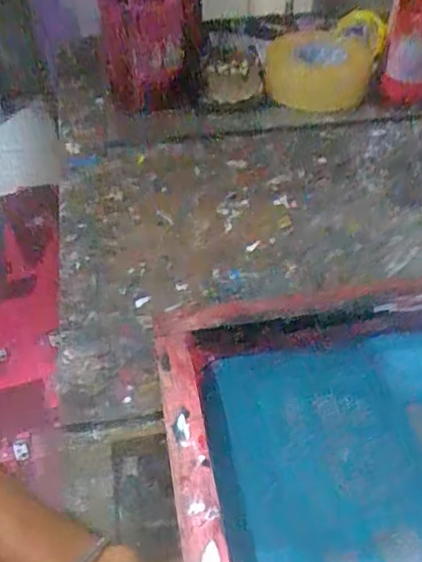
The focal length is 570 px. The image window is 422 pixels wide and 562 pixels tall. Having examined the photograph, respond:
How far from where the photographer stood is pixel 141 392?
0.502 m

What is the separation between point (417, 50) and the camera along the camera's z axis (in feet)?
2.527

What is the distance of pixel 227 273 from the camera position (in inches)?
23.80

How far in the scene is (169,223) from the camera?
0.664m

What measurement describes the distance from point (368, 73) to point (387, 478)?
23.10 inches

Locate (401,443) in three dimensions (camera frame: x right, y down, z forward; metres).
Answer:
(0.160, 0.137, 0.470)

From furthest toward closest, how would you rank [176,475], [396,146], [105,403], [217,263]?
[396,146]
[217,263]
[105,403]
[176,475]

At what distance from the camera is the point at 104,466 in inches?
18.10

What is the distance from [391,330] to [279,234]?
17.6 cm

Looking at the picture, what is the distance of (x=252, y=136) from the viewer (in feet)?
2.494

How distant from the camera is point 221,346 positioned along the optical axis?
50.7 cm

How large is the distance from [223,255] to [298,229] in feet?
0.315

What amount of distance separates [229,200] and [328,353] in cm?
24.9

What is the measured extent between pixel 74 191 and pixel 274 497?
16.97 inches

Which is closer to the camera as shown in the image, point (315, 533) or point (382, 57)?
point (315, 533)

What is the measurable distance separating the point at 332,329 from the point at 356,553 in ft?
0.638

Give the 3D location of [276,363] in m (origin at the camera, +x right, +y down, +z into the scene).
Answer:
(0.058, 0.074, 0.509)

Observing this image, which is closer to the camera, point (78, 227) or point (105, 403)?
point (105, 403)

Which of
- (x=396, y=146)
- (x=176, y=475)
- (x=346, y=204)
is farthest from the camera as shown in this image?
(x=396, y=146)

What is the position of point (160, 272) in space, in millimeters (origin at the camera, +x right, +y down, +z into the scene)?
(-53, -8, 602)

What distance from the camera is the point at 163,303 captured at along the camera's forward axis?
57.4 centimetres

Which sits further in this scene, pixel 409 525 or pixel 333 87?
pixel 333 87

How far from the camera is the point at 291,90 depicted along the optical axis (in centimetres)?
78.9
